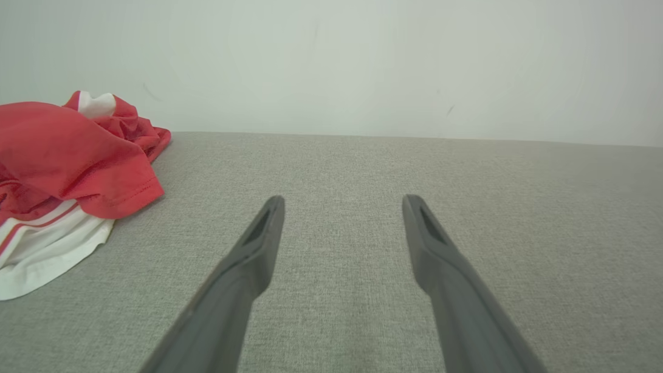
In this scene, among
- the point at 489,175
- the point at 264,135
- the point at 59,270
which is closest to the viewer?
the point at 59,270

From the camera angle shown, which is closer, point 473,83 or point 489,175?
point 489,175

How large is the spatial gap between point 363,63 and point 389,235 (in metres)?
0.396

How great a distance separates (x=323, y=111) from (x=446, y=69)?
241 mm

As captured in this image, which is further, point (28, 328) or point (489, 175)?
point (489, 175)

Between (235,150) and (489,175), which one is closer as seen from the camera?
(489,175)

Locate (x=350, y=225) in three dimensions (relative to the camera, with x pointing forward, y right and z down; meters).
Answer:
(0.247, 0.017, 0.033)

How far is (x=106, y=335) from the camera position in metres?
0.174

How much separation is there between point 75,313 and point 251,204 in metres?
0.144

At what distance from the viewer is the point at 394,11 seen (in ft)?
1.612

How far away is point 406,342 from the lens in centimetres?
16.9

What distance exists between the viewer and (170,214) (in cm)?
26.3

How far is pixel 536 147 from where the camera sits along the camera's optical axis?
0.410 m

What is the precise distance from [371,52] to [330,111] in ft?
0.419

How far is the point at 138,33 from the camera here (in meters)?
0.515

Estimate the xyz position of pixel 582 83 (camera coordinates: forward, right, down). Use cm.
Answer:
(54.1, 48.6, -20.1)

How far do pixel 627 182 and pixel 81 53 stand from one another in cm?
86.3

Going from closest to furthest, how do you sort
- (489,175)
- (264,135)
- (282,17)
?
(489,175) → (264,135) → (282,17)

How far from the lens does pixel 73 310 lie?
188mm

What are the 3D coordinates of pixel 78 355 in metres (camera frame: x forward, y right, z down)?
(0.165, -0.149, 0.099)

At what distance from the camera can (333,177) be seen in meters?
0.312

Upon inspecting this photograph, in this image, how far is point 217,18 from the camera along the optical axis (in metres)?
0.502

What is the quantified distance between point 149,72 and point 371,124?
42.7cm
